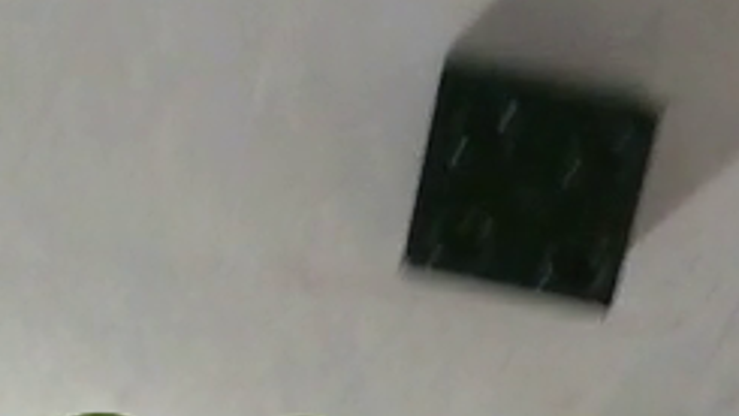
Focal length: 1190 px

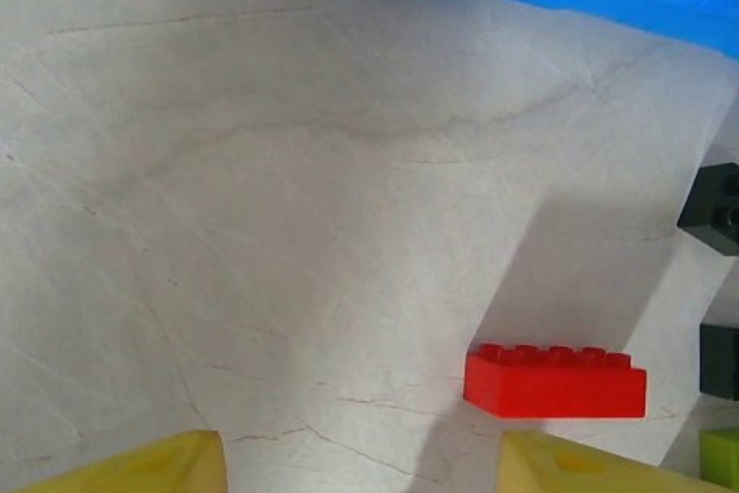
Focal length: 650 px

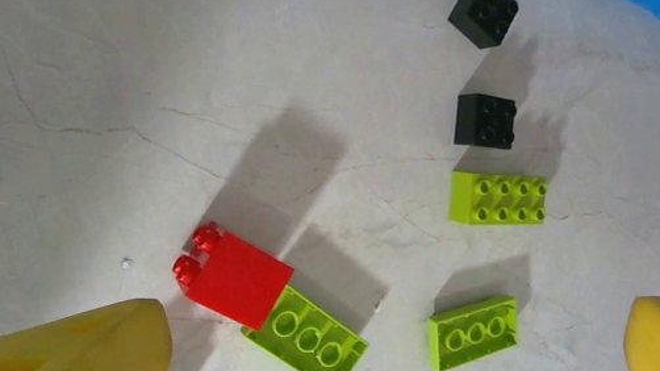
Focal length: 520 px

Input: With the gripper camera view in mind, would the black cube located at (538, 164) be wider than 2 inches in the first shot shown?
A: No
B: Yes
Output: A
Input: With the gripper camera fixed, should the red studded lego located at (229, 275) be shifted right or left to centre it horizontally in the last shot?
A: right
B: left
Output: A
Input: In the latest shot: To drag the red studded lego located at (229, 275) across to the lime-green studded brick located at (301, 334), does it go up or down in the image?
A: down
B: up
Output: A
